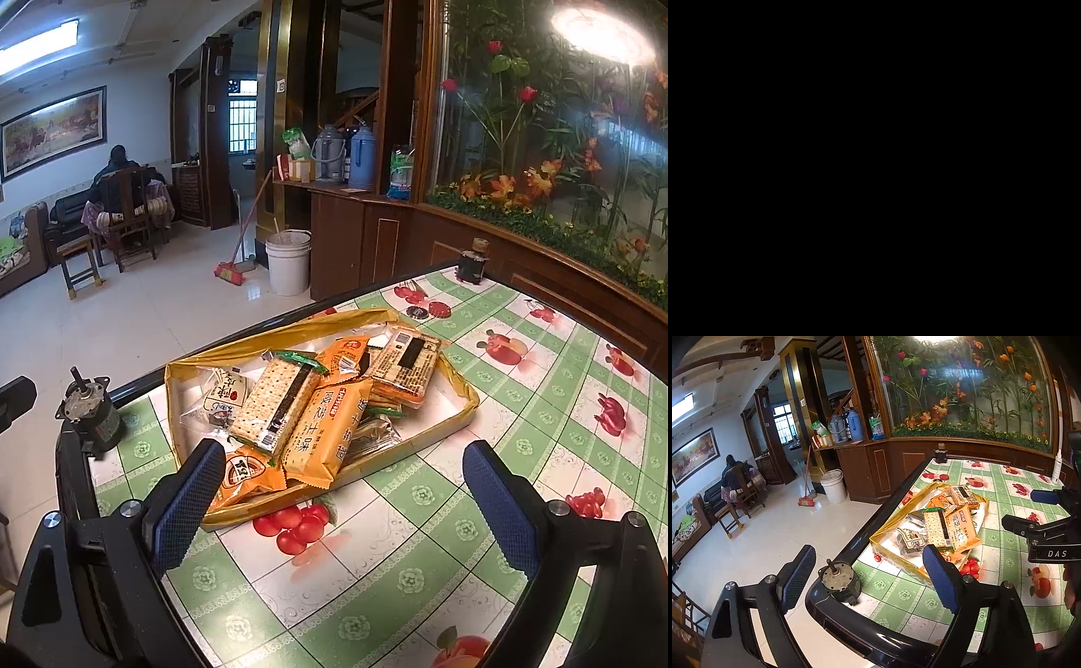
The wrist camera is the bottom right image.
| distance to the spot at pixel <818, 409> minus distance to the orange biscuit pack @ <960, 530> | 1581 millimetres |
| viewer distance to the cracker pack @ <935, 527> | 290 millimetres |
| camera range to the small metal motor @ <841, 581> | 231 millimetres |
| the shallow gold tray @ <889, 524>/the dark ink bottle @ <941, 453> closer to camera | the shallow gold tray |
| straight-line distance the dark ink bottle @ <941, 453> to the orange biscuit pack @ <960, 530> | 523 millimetres |
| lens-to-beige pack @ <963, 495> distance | 344 millimetres |
